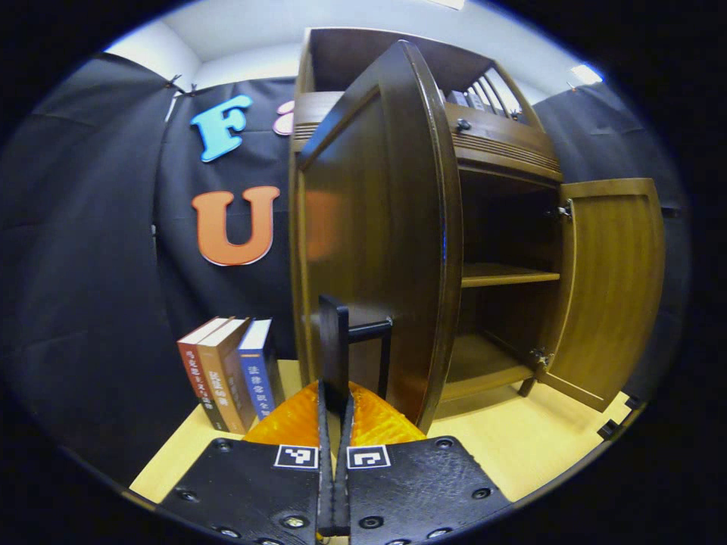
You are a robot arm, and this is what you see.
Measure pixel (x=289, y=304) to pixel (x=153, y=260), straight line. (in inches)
20.7 in
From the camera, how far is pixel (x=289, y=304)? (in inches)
30.2 in
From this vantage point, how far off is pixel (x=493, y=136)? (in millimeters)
326 mm
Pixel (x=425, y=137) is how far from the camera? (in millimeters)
108 mm
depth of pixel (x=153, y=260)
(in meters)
0.590 m
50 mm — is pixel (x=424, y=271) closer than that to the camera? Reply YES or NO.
NO
